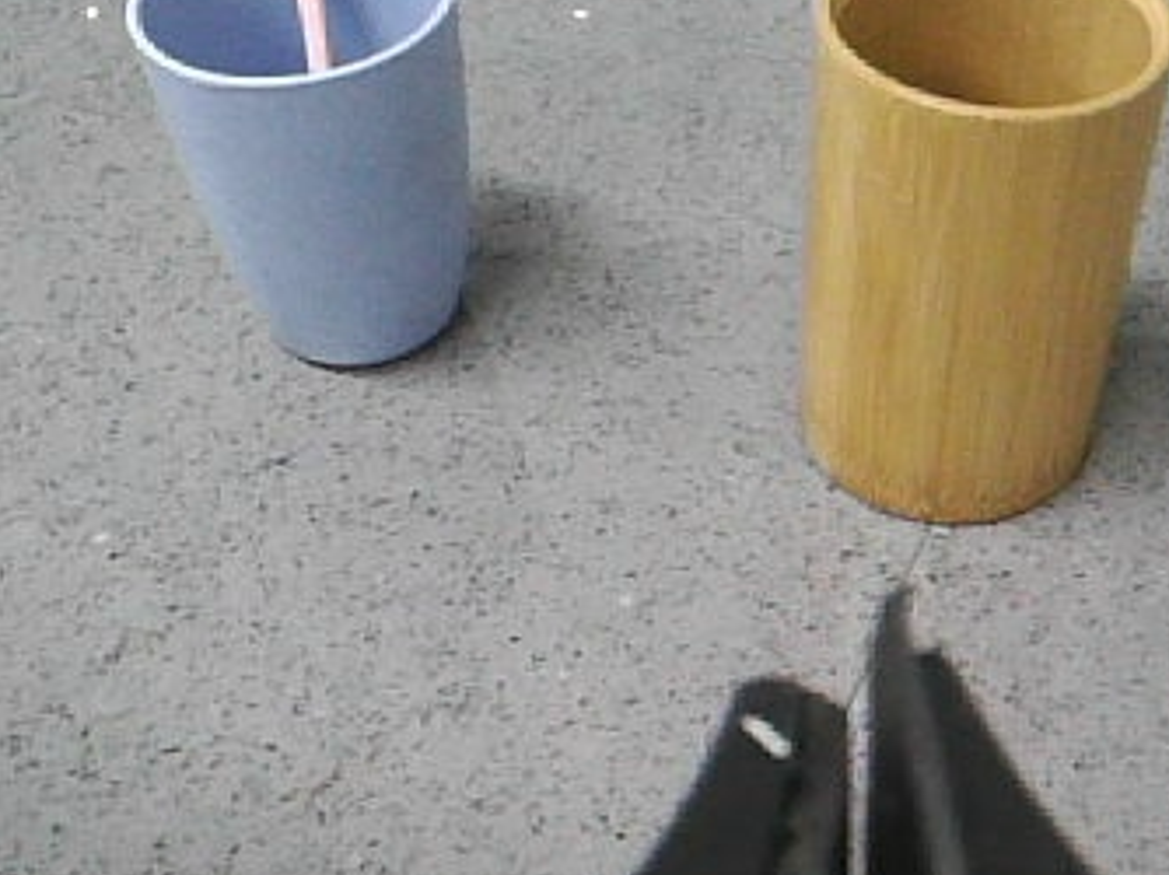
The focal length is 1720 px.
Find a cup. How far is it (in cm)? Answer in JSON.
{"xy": [327, 176], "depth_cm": 42.2}
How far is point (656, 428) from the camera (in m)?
0.47
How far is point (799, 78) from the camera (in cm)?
59.4
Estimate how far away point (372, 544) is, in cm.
43.6
